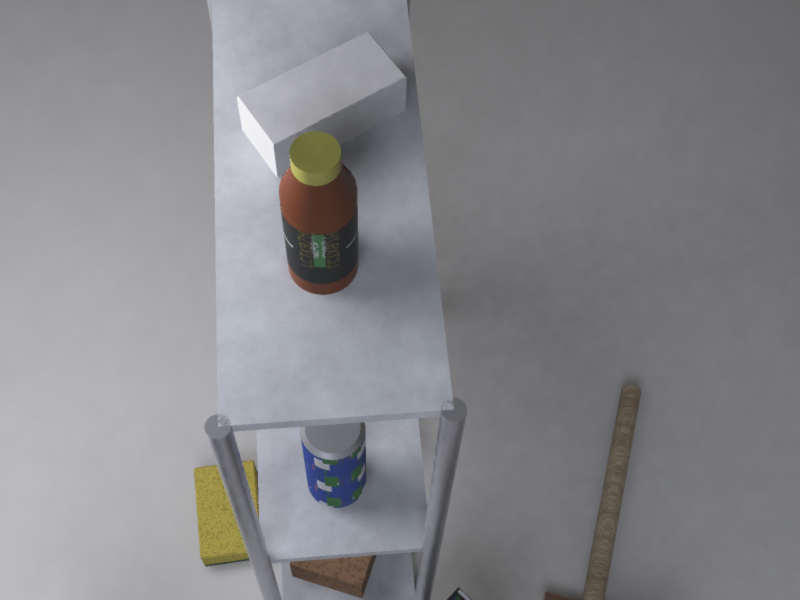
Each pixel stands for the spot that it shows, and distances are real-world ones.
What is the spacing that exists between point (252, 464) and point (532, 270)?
45.5 centimetres

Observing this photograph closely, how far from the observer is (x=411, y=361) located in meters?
0.758

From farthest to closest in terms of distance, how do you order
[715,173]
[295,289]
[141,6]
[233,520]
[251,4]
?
[141,6]
[715,173]
[233,520]
[251,4]
[295,289]

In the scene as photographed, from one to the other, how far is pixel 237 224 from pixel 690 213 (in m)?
0.937

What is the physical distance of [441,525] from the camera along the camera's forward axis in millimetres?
942

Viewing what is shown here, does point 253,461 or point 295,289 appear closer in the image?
point 295,289

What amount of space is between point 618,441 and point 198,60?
81.7 cm

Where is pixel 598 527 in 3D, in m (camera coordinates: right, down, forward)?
(0.233, 0.267, 1.356)

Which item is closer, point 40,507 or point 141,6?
point 40,507

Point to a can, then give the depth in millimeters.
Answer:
[335, 462], 930 millimeters

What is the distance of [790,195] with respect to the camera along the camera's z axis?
160.4 cm

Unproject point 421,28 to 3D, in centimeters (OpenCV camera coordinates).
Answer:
(3.2, -40.6, 172.8)

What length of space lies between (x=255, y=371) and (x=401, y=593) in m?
0.649

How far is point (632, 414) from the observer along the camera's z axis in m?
1.420

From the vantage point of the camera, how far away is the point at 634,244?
1561 mm

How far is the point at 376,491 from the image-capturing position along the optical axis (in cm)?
104.8

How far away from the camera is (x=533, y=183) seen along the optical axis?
1.604 metres

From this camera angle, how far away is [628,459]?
1.397m
